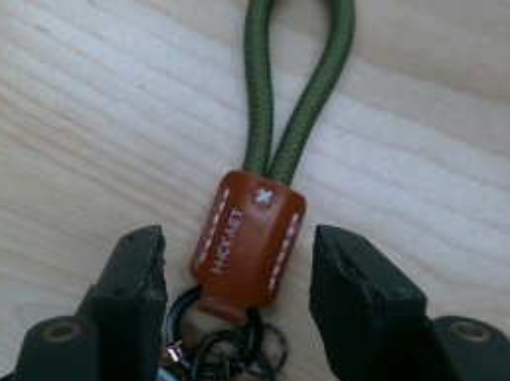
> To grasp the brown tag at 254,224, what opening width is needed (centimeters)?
I'd say 2.4 cm.
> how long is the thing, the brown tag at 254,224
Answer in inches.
1.5 in end to end.
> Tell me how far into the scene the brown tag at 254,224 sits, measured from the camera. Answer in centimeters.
Its depth is about 11.4 cm.
